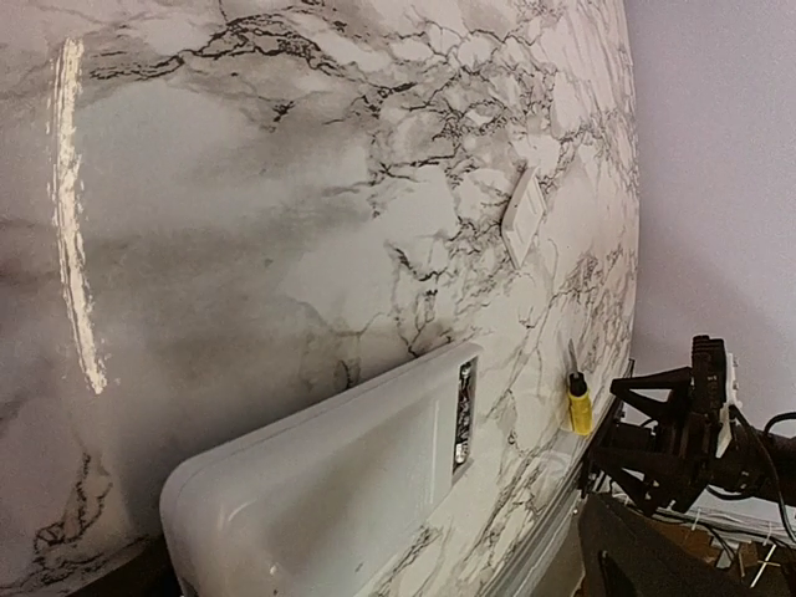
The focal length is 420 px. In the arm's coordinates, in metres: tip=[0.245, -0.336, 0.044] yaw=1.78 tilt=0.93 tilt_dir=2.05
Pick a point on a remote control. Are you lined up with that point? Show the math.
Remote control: at (525, 217)
Spot straight below the gripper: (373, 507)
Offset right in the picture ≈ 0.145 m
Offset up in the picture ≈ 0.072 m
Picture right, in the arm's axes = (cos(yaw), sin(yaw)) = (cos(1.78), sin(1.78)) = (-0.208, 0.978)
Picture up, in the arm's axes = (-sin(yaw), cos(yaw)) = (-0.978, -0.208)
Move = offset right × picture right + offset up × picture up = 0.145 × (-0.208, 0.978) + 0.072 × (-0.978, -0.208) = (-0.101, 0.127) m
Target = tip + move = (0.245, -0.336) + (-0.101, 0.127) = (0.144, -0.209) m
Length of the move = √((-0.101)² + 0.127²) = 0.162 m
Lined up (within 0.02 m)? 0.162 ≥ 0.02, so no
